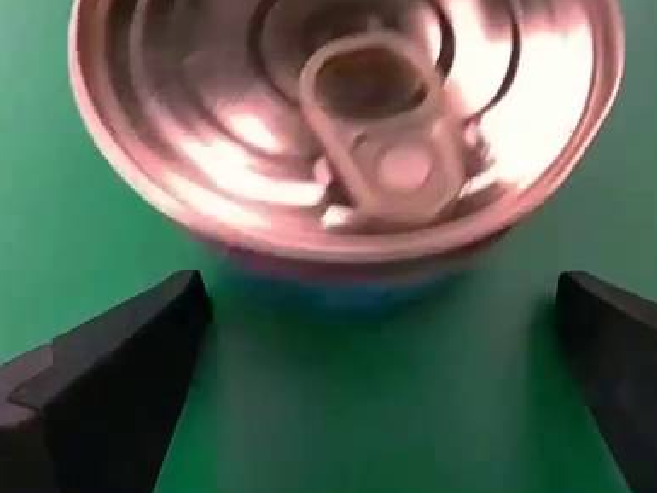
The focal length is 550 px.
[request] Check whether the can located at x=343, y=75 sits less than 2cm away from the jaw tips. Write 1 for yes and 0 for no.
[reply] 0
